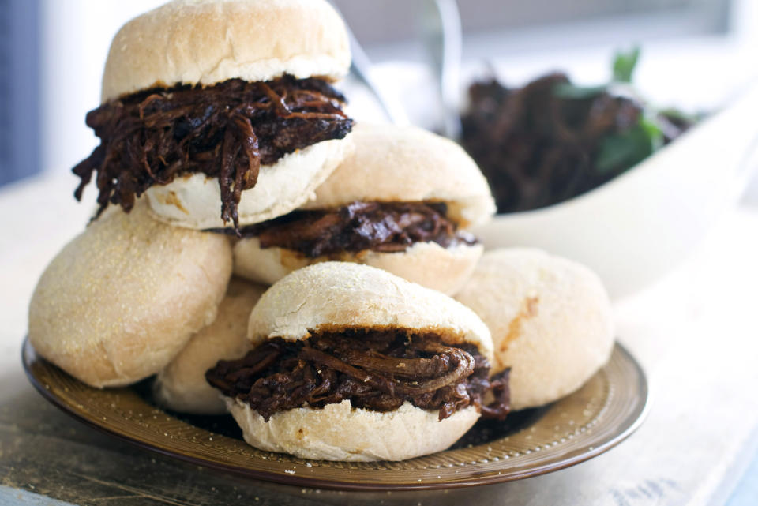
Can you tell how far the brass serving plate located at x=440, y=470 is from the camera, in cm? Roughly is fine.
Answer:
34 cm, roughly.
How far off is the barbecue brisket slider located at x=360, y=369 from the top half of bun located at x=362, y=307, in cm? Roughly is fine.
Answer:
~2 cm
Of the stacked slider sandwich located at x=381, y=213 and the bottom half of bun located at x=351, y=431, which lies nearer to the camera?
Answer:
The bottom half of bun is closest.
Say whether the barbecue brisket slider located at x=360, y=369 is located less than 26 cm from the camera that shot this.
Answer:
Nope
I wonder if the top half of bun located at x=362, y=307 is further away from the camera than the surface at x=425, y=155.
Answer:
Nope
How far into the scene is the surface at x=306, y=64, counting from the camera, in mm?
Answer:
Depth: 392 mm.
